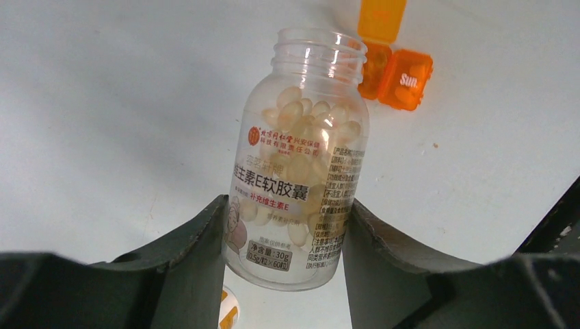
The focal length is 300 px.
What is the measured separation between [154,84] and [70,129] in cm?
14.4

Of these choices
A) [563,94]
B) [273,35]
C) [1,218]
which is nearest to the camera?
[563,94]

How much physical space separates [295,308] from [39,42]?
1.414 feet

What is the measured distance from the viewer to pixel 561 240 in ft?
0.683

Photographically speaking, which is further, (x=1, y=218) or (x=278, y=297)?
(x=1, y=218)

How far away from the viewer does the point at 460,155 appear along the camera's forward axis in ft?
0.733

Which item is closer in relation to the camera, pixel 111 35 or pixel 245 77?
pixel 245 77

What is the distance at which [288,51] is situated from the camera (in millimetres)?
102

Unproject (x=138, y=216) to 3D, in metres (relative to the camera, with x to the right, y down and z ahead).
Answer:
(-0.180, 0.060, 0.342)

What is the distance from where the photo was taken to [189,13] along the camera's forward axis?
28.1 centimetres

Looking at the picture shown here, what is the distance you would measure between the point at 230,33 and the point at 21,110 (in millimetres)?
325

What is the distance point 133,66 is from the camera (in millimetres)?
313

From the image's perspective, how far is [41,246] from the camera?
413 millimetres

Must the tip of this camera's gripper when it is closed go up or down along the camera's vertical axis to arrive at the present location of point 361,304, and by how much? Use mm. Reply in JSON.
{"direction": "down", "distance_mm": 30}

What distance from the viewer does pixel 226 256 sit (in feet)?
0.366

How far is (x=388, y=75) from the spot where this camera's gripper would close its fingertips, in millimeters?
125

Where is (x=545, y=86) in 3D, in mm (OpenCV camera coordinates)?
(174, -54, 200)

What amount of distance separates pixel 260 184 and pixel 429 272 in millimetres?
62

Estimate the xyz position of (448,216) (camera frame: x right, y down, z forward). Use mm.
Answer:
(124, 41, 233)

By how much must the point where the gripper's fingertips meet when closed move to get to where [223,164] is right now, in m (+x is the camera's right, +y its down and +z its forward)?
(-0.066, -0.020, 0.144)

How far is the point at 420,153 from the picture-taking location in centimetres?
23.3

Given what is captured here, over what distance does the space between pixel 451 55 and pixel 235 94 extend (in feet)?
0.598

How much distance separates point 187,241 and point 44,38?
1.360 feet

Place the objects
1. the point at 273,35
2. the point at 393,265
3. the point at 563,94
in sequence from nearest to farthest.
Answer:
the point at 393,265
the point at 563,94
the point at 273,35

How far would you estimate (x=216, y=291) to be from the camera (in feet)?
0.346

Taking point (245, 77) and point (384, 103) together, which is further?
point (245, 77)

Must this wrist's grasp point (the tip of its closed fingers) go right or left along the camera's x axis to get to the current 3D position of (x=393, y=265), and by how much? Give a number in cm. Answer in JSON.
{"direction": "right", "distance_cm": 2.6}
